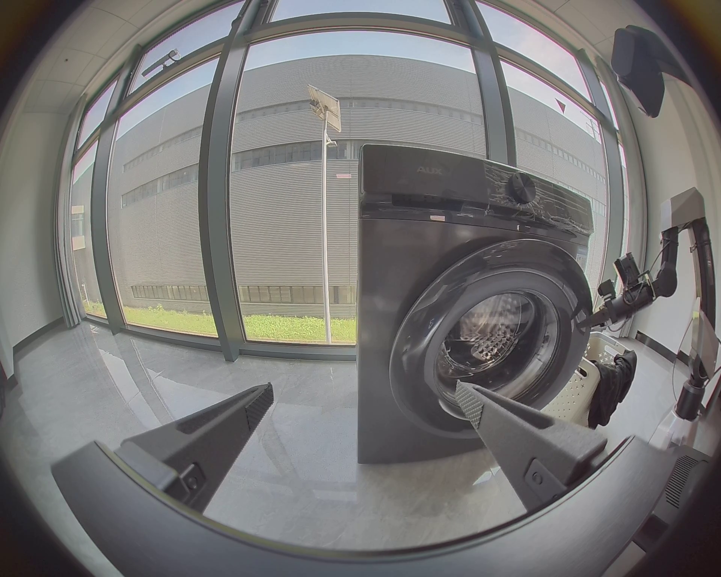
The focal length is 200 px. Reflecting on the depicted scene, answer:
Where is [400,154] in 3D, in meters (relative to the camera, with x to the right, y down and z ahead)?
(0.063, -0.210, 0.266)

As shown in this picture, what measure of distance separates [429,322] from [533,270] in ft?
0.780

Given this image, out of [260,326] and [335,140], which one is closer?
[335,140]

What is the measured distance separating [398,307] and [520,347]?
14.66 inches

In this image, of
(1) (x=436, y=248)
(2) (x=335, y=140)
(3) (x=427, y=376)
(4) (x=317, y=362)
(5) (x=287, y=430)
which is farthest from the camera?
(4) (x=317, y=362)

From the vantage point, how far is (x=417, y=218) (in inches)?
11.48

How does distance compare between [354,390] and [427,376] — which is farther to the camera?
[354,390]

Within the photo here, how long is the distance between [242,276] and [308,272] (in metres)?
0.397

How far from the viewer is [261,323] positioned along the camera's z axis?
1088mm

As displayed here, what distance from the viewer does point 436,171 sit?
10.56 inches

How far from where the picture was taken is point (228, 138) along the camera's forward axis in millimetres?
766

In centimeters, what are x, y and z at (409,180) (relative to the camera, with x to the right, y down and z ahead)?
(7.5, -16.6, 27.0)

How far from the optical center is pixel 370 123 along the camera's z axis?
78.4 centimetres

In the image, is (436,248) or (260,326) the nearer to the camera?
(436,248)

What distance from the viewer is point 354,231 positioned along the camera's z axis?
0.942 m

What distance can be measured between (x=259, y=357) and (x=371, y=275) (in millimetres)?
1052

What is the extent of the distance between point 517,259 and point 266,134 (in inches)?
46.86

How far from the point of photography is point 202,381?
79.3 cm

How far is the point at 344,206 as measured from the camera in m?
0.911

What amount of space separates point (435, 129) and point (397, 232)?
935 millimetres

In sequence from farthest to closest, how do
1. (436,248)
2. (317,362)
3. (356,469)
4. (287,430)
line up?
(317,362) > (287,430) > (356,469) > (436,248)

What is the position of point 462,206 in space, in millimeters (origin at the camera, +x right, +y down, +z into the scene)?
(166, -135, 281)

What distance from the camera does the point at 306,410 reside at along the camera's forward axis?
72.4 cm
